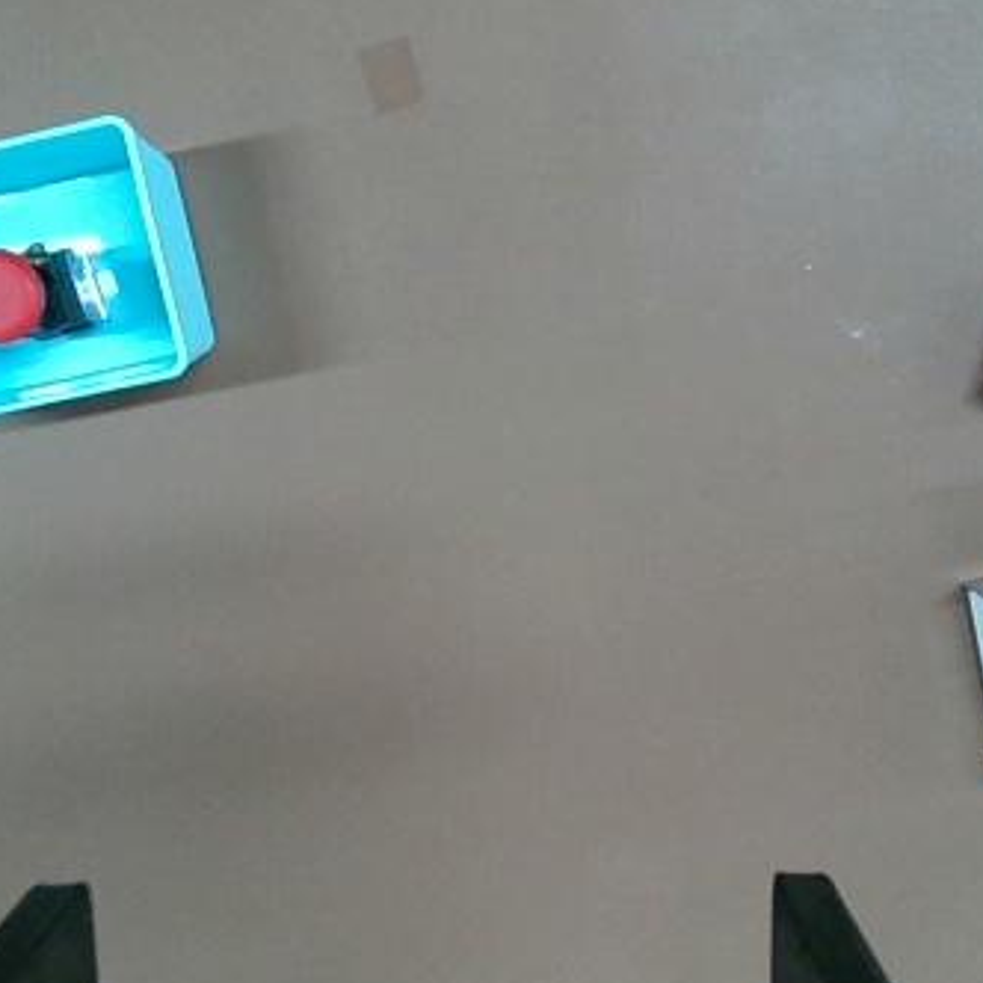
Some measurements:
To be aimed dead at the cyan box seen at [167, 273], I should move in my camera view up.
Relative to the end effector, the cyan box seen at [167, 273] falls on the left.
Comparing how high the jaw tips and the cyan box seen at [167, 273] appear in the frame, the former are lower.
